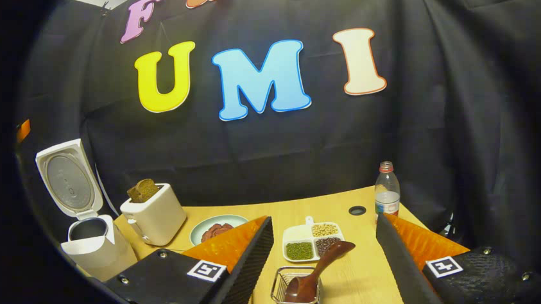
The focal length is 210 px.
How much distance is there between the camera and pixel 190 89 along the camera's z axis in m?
0.775

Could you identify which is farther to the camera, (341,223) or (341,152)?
(341,152)

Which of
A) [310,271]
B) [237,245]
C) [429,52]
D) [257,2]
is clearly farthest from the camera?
[257,2]

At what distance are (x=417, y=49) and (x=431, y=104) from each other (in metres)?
0.267

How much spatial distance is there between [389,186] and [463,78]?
0.540 m

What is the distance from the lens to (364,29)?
63.0 centimetres

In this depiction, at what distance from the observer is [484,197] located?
0.394 m

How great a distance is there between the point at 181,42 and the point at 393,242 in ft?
3.219

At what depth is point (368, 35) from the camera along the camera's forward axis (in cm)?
63.3

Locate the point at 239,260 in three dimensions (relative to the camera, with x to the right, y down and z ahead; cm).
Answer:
(-1.9, 6.2, 9.2)

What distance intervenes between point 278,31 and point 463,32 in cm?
74.1

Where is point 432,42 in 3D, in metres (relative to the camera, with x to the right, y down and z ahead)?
(0.618, -0.494, 0.522)

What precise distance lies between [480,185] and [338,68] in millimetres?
737

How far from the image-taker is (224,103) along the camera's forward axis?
78.2 cm

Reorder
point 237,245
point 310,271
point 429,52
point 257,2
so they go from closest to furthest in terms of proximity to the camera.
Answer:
point 237,245
point 310,271
point 429,52
point 257,2

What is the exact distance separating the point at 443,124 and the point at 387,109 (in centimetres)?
24.5

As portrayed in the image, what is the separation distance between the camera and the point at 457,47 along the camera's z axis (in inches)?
16.67

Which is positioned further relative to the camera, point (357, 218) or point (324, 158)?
point (324, 158)

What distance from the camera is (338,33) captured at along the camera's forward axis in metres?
0.653

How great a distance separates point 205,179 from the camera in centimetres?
85.5

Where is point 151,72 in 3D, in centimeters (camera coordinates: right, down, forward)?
(-55.8, -36.4, 75.1)

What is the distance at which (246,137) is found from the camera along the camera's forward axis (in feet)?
2.644
